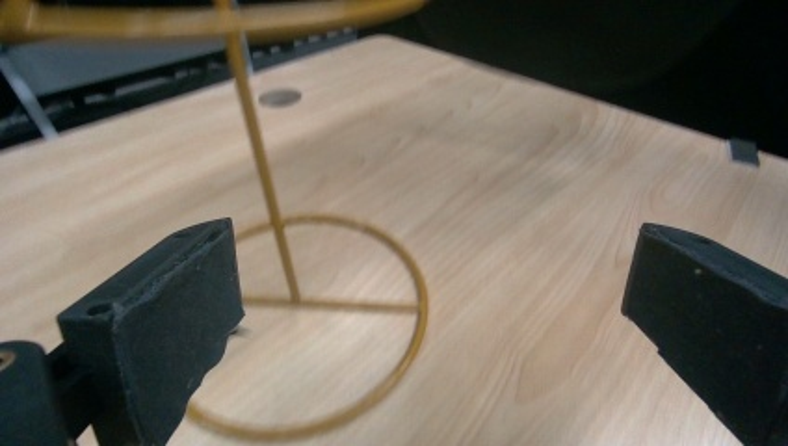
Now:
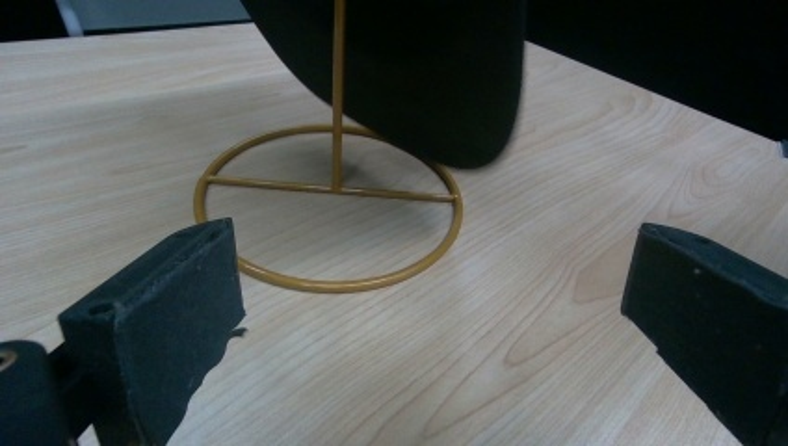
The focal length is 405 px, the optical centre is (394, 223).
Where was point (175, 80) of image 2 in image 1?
[103, 189]
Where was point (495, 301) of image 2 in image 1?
[436, 418]
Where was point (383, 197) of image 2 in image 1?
[319, 302]
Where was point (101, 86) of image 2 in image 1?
[23, 213]
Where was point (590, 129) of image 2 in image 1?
[534, 164]
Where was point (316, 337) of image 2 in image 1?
out of view
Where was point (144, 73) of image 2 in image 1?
[70, 186]
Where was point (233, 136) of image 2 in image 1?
hidden
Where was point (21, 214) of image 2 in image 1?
out of view
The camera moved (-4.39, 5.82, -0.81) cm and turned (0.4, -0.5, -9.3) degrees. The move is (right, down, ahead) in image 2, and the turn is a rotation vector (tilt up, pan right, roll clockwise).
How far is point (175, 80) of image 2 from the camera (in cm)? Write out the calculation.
In image 1: (103, 189)
Lens distortion: small
Corrected for the turn = (103, 189) rotated by (-0.4, 0.5, 9.3) degrees = (118, 146)
Parallax in y = 146 - 80 = 66 px
Pixels from centre = 146 - 223 = -77 px
Depth = (focal length · move down - pixels from centre · move ahead) / parallax = (405 · 5.82 - (-77) · (-0.81)) / 66 = (2357.1 - 62.37) / 66 = 2294.73 / 66 = 34.8 cm
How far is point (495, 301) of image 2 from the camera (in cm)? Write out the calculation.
In image 1: (436, 418)
Lens distortion: small
Corrected for the turn = (436, 418) rotated by (-0.4, 0.5, 9.3) degrees = (407, 426)
Parallax in y = 426 - 301 = 125 px
Pixels from centre = 426 - 223 = 203 px
Depth = (focal length · move down - pixels from centre · move ahead) / parallax = (405 · 5.82 - 203 · (-0.81)) / 125 = (2357.1 - (-164.43)) / 125 = 2521.53 / 125 = 20.2 cm
